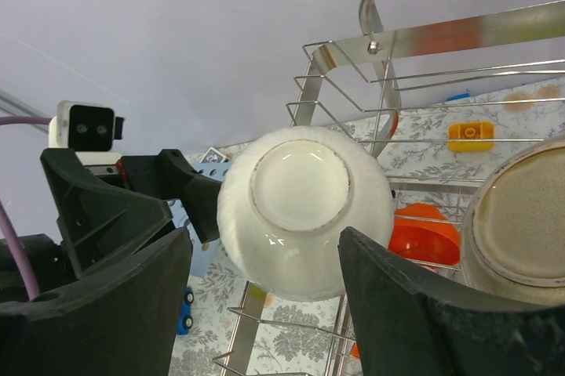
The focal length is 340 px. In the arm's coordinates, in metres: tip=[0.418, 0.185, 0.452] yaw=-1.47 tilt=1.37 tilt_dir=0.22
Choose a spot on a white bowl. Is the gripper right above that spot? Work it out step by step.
White bowl: at (305, 187)
Spot straight below the gripper: (301, 255)
Error right in the image ~ 0.010 m
Error up in the image ~ 0.031 m
Image right, in the arm's axes = (cos(yaw), sin(yaw)) = (cos(-1.47), sin(-1.47)) = (0.101, -0.995)
Image up, in the arm's axes = (-sin(yaw), cos(yaw)) = (0.995, 0.101)
Move = error right * image right + error up * image up = 0.010 * (0.101, -0.995) + 0.031 * (0.995, 0.101) = (0.032, -0.007) m
Target = tip + move = (0.418, 0.185) + (0.032, -0.007) = (0.450, 0.178) m
Length of the move = sqrt(0.032**2 + (-0.007)**2) = 0.033 m
Lined up (within 0.02 m)? 0.033 >= 0.02, so no
